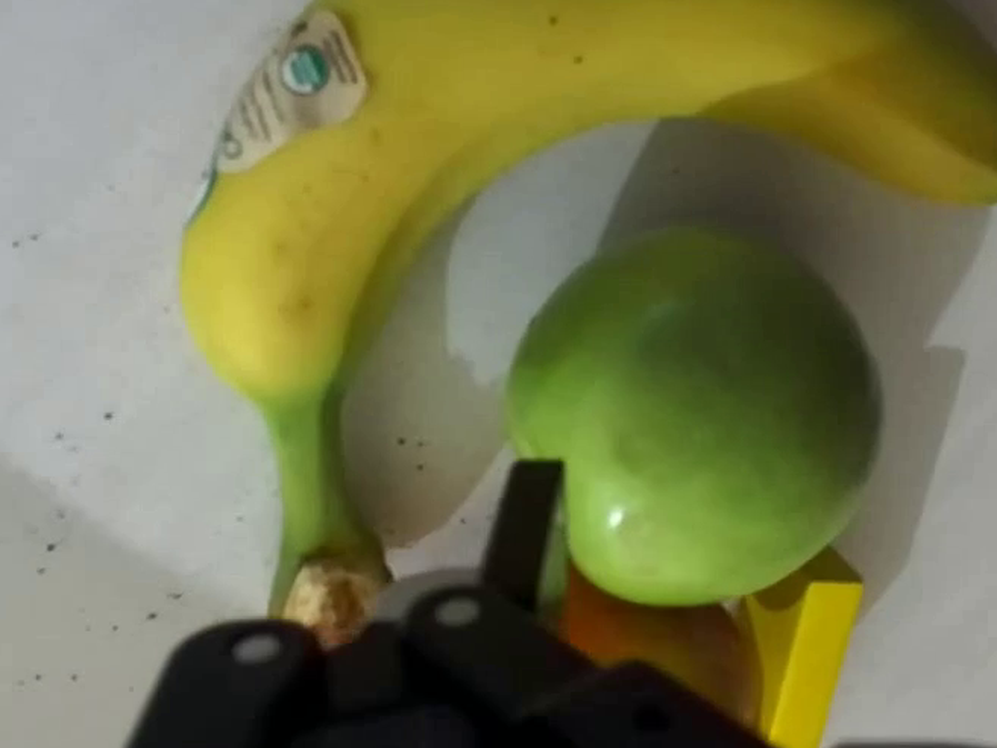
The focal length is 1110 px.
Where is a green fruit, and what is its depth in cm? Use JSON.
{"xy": [697, 418], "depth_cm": 19.2}
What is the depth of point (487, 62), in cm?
18.7
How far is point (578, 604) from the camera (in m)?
0.213
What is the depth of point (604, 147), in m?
0.231
